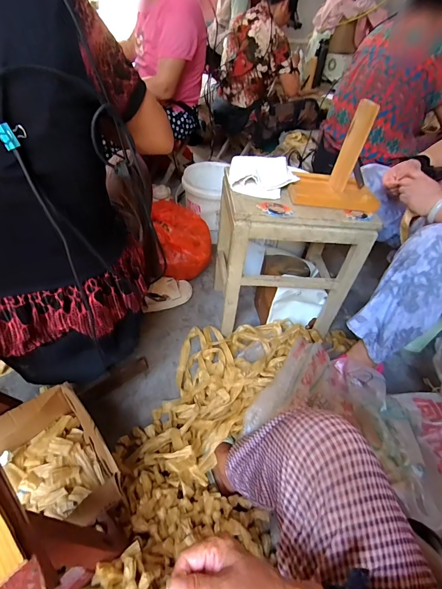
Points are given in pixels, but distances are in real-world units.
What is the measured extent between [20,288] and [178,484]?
47.5 cm

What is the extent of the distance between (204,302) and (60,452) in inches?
25.17

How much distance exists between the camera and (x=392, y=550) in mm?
331

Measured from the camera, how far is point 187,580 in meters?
0.291

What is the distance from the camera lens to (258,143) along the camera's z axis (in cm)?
182.4

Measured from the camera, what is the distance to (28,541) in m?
0.311

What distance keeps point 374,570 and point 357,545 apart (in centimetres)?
2.4

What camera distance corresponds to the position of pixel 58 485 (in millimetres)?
551

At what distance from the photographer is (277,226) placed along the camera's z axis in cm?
74.1

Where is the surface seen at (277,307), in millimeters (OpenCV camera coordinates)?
(179, 41, 1001)

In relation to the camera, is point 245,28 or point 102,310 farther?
point 245,28

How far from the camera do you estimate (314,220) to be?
0.724 meters

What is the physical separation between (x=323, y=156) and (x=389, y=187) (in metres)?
0.627

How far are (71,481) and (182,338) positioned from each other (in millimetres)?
505

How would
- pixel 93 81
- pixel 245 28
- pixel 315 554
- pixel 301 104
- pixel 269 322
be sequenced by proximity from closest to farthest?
pixel 315 554 < pixel 93 81 < pixel 269 322 < pixel 245 28 < pixel 301 104

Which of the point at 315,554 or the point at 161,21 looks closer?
the point at 315,554

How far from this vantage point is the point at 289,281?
2.816 ft

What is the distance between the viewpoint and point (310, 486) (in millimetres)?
365

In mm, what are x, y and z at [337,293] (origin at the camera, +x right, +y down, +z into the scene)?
(336, -4, 914)

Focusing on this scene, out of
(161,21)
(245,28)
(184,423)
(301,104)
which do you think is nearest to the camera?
(184,423)

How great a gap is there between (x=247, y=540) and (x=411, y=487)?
0.308 meters

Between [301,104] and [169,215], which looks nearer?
[169,215]

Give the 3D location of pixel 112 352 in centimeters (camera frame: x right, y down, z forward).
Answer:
(-21.0, 11.3, 61.3)
